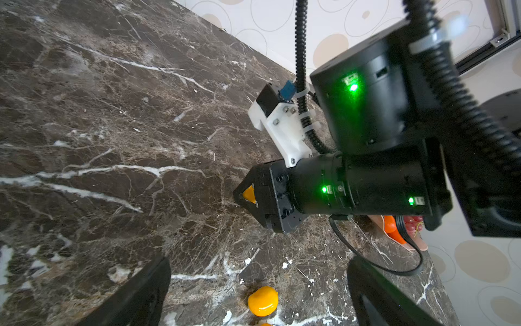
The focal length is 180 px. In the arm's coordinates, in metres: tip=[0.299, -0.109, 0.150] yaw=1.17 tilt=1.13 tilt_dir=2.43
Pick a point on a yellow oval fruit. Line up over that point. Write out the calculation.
Yellow oval fruit: at (263, 300)
Where the gripper would land: (183, 279)
Gap right in the picture ≈ 0.091 m
Gap up in the picture ≈ -0.019 m
Picture right, in the arm's axes = (cos(yaw), sin(yaw)) = (cos(1.17), sin(1.17)) = (0.390, 0.921)
Picture up, in the arm's axes = (-sin(yaw), cos(yaw)) = (-0.921, 0.390)
Move = gap right · picture right + gap up · picture up = 0.091 · (0.390, 0.921) + (-0.019) · (-0.921, 0.390) = (0.053, 0.076) m
Goal = tip + move = (0.299, -0.109) + (0.053, 0.076) = (0.352, -0.033) m
Length of the move = √(0.053² + 0.076²) = 0.093 m
Lined up already (within 0.02 m)? 0.093 ≥ 0.02, so no
